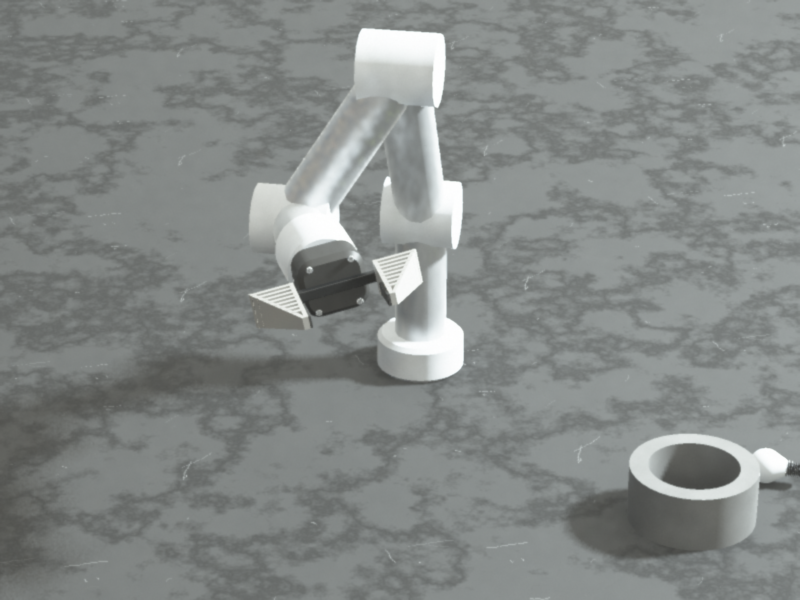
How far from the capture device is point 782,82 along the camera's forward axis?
9.427ft

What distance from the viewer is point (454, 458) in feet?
6.78

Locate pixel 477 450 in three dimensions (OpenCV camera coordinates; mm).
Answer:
(67, 131, 2080)

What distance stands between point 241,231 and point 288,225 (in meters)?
0.54

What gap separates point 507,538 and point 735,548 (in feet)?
0.61

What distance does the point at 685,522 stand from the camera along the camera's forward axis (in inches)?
75.84

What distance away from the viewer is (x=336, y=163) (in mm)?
1984

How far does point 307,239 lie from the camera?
6.252ft

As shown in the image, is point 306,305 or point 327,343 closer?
point 306,305

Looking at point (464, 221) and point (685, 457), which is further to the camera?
point (464, 221)

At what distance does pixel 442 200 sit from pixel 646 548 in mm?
379

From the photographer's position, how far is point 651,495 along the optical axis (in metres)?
1.93

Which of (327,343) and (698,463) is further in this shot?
(327,343)

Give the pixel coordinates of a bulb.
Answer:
(774,466)

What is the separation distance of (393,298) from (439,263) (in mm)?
328

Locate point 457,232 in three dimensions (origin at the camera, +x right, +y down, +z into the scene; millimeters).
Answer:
(52, -61, 2160)

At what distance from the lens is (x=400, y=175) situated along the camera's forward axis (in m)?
2.07

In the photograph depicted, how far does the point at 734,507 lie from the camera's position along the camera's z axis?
192.7 centimetres
